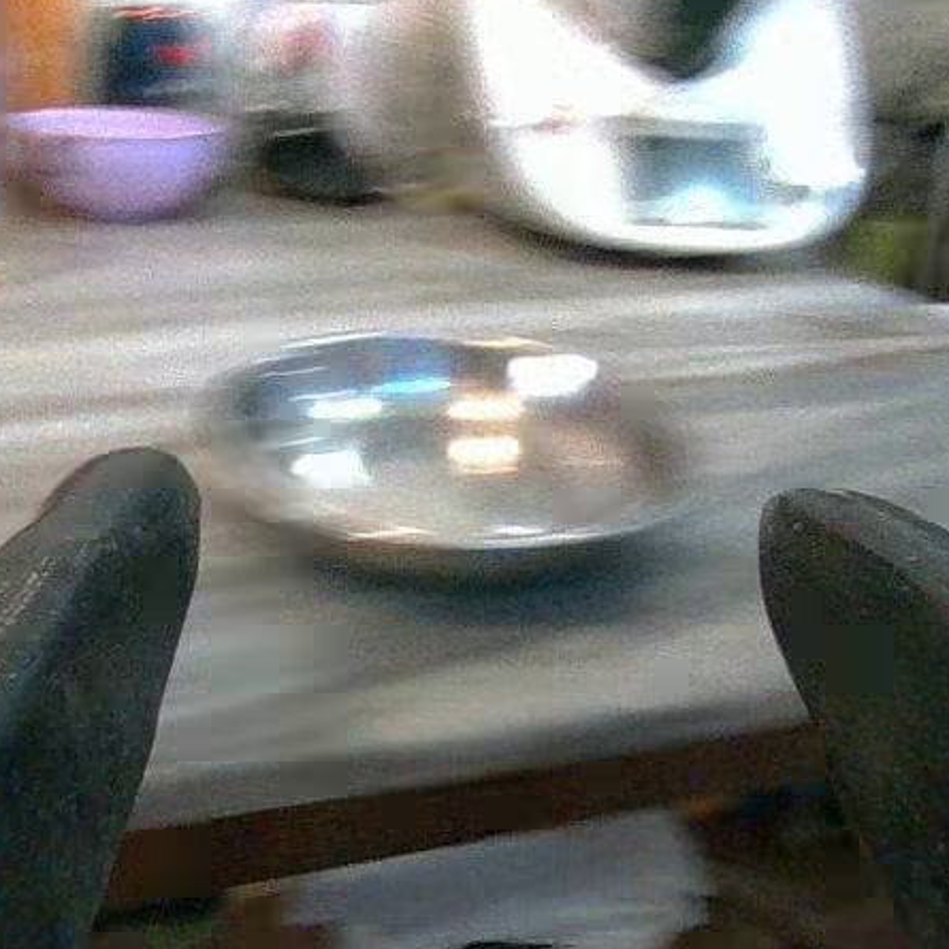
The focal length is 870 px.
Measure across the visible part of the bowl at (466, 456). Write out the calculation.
Real size ~ 14.4 cm
Edge pixels: (204, 447), (684, 465)
Apparent size = sqrt((684 - 204)**2 + (465 - 447)**2) = 480 px
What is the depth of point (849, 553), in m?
0.084
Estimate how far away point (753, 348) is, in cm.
46.5
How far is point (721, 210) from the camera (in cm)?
60.7
